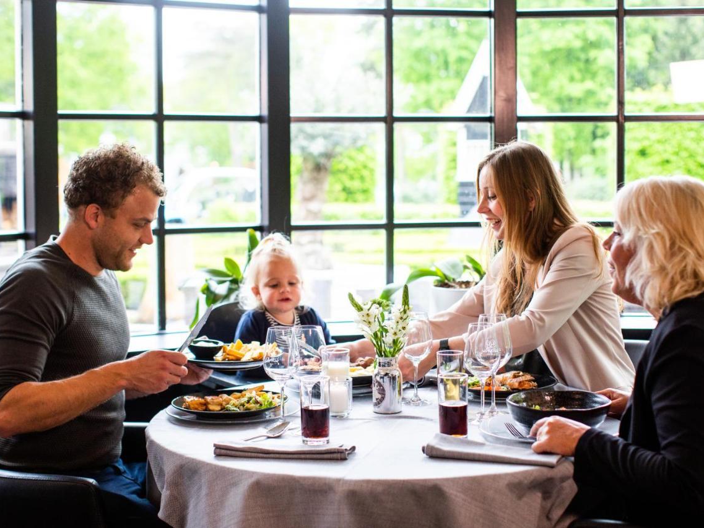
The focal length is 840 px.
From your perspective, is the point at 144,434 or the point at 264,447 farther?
the point at 144,434

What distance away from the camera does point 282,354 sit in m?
2.00

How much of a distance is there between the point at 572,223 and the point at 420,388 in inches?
29.6

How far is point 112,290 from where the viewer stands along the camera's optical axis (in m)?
2.35

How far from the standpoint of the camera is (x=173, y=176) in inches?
146

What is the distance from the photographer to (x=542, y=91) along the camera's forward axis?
3.90m

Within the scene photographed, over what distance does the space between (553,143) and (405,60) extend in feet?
2.62

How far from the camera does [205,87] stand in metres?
3.70

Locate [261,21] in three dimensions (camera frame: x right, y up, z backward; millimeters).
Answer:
(-403, 1081, -3720)

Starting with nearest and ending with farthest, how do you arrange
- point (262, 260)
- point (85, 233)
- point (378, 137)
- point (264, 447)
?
point (264, 447) → point (85, 233) → point (262, 260) → point (378, 137)

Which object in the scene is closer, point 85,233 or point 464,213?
point 85,233

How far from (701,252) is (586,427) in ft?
1.39

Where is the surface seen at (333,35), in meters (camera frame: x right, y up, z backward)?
(-0.08, 1.04, -3.82)

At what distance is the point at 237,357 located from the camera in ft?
8.33

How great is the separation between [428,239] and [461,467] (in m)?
2.38

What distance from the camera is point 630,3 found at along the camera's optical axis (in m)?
3.83

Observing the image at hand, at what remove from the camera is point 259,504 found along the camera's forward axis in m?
1.65

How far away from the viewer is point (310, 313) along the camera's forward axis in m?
3.44

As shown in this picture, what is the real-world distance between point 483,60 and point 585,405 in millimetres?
2280

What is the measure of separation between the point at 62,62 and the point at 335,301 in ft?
5.26

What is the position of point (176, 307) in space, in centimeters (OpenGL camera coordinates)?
(-79, -20, -375)

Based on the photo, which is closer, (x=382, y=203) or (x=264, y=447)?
(x=264, y=447)

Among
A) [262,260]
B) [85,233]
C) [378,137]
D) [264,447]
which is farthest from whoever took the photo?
[378,137]
